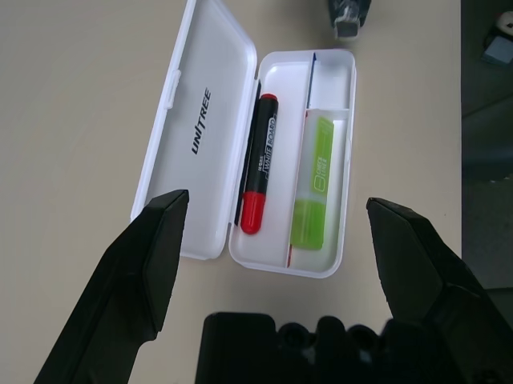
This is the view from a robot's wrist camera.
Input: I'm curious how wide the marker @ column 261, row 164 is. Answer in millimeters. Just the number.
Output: 17
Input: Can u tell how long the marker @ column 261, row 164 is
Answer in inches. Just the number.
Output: 5.0
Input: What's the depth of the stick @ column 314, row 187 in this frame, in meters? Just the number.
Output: 0.243
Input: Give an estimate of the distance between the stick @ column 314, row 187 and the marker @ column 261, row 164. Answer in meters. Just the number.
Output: 0.050
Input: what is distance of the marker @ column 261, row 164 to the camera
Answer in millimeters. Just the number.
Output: 264
